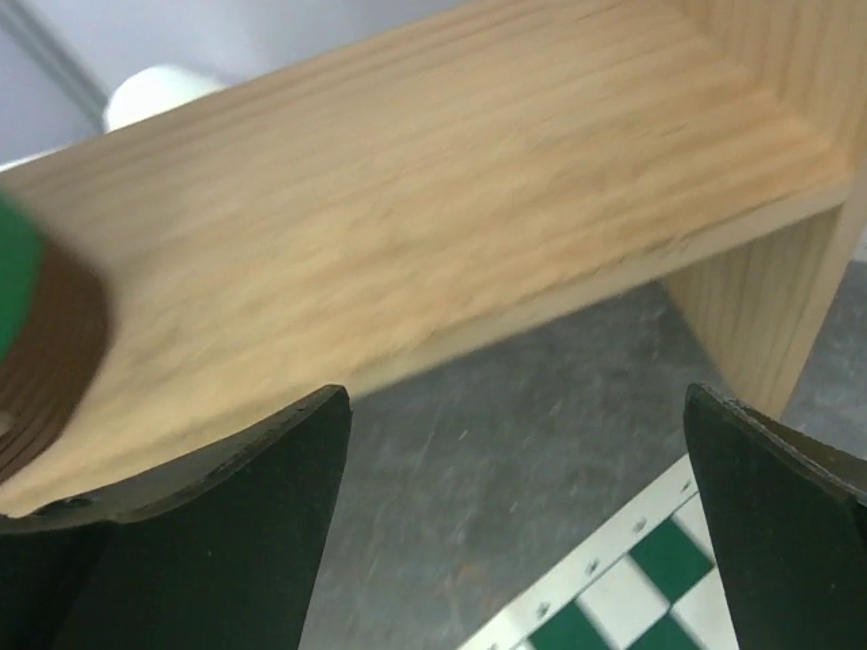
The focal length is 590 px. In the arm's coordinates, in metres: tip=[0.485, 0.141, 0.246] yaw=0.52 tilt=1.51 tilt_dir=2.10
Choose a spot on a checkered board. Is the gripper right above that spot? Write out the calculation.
Checkered board: pixel (631, 597)
Where the gripper would land: (582, 594)
Offset right in the image ≈ 0.027 m
Offset up in the image ≈ -0.003 m
Image right, in the arm's axes = (cos(yaw), sin(yaw)) = (cos(0.52), sin(0.52)) = (0.868, 0.497)
Image up, in the arm's axes = (-sin(yaw), cos(yaw)) = (-0.497, 0.868)
Move = offset right × image right + offset up × image up = 0.027 × (0.868, 0.497) + (-0.003) × (-0.497, 0.868) = (0.025, 0.011) m
New position = tip + move = (0.485, 0.141) + (0.025, 0.011) = (0.510, 0.152) m
Length of the move = √(0.025² + 0.011²) = 0.027 m
Lined up (within 0.02 m)? 0.027 ≥ 0.02, so no
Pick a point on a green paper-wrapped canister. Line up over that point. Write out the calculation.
Green paper-wrapped canister: pixel (26, 291)
Where the gripper would land: (582, 594)
Offset right in the image ≈ -0.156 m
Offset up in the image ≈ 0.043 m
Image right, in the arm's axes = (cos(yaw), sin(yaw)) = (cos(0.52), sin(0.52)) = (0.868, 0.497)
Image up, in the arm's axes = (-sin(yaw), cos(yaw)) = (-0.497, 0.868)
Move = offset right × image right + offset up × image up = -0.156 × (0.868, 0.497) + 0.043 × (-0.497, 0.868) = (-0.157, -0.040) m
New position = tip + move = (0.485, 0.141) + (-0.157, -0.040) = (0.328, 0.101) m
Length of the move = √((-0.157)² + (-0.040)²) = 0.162 m
Lined up already (within 0.02 m)? 0.162 ≥ 0.02, so no
